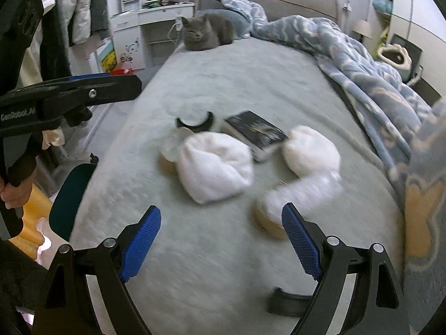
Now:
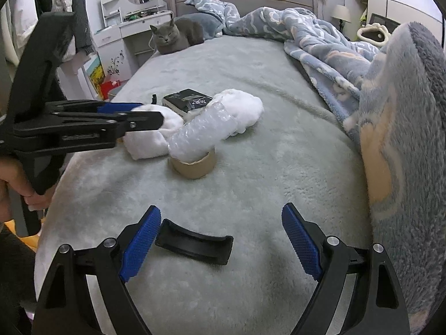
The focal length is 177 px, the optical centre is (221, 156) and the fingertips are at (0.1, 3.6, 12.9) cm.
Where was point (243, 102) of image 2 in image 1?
[328, 152]
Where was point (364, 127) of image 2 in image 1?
[412, 187]
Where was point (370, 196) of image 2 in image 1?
[408, 249]
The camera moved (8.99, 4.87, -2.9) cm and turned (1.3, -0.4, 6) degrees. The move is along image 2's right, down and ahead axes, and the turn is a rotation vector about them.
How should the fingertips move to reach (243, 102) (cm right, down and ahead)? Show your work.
In image 1: (328, 152)
Lens distortion: too large to triangulate
Estimated depth ≈ 19.6 cm
Right of the camera ≈ 2.6 cm
Down from the camera ≈ -6.2 cm
From the fingertips = (right, down, depth) - fingertips = (2.6, -6.2, 19.6) - (0.1, 3.6, 12.9) = (2.5, -9.8, 6.7) cm
Is that point where the fingertips would close? no
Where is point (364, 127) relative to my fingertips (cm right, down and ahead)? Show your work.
In image 1: (412, 187)
Lens distortion: too large to triangulate
Estimated depth ≈ 14.7 cm
Right of the camera ≈ 16.0 cm
Down from the camera ≈ -3.3 cm
From the fingertips = (right, down, depth) - fingertips = (16.0, -3.3, 14.7) - (0.1, 3.6, 12.9) = (15.9, -6.9, 1.8) cm
Is that point where the fingertips would close? no
